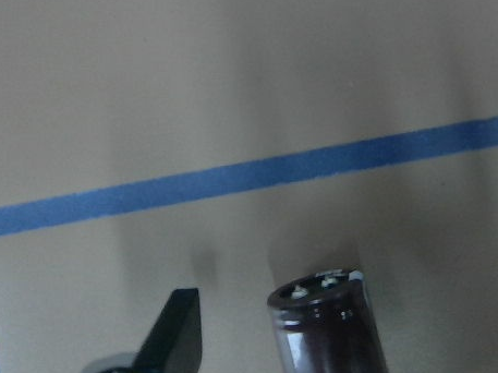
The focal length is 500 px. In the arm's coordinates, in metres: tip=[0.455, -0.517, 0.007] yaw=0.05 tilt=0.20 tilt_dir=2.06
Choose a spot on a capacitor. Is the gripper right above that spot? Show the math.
Capacitor: pixel (325, 325)
Where the gripper would land: (349, 298)
Error right in the picture ≈ -0.006 m
Error up in the picture ≈ -0.002 m
Picture right, in the arm's axes = (cos(yaw), sin(yaw)) = (cos(0.05), sin(0.05)) = (0.999, 0.050)
Picture up, in the arm's axes = (-sin(yaw), cos(yaw)) = (-0.050, 0.999)
Move = error right × picture right + error up × picture up = -0.006 × (0.999, 0.050) + (-0.002) × (-0.050, 0.999) = (-0.006, -0.002) m
Target = tip + move = (0.455, -0.517) + (-0.006, -0.002) = (0.449, -0.519) m
Length of the move = √((-0.006)² + (-0.002)²) = 0.006 m
Lined up (within 0.02 m)? 0.006 < 0.02, so yes
